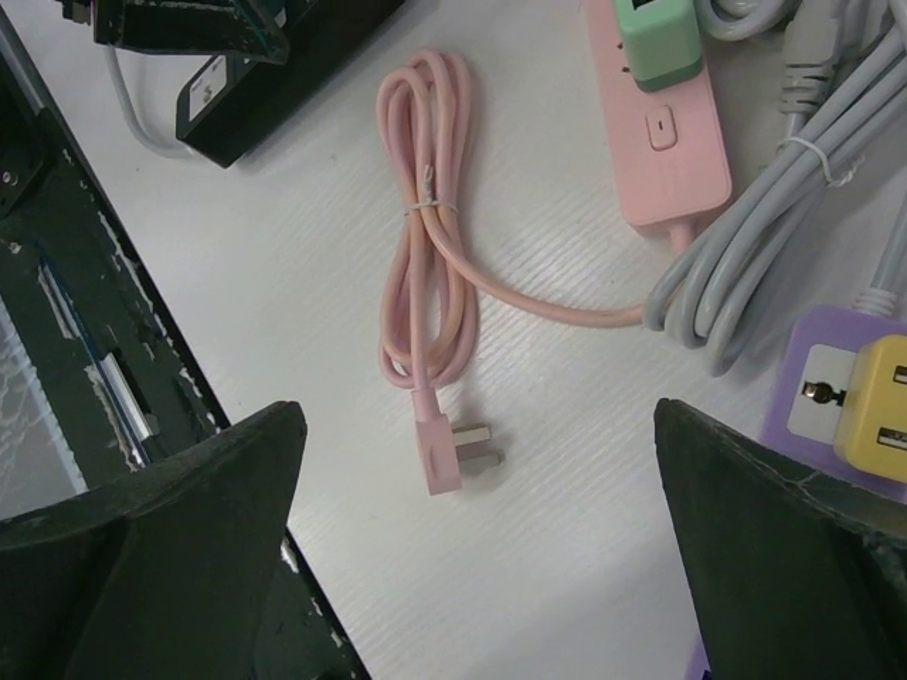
Operator: Splitting the image down the middle and listing items per half, on which half's list, right or left, does the teal plug appear?
Robot: right
Operator: Would the horizontal pixel coordinate of the centre be smaller than that of the teal plug?
Robot: yes
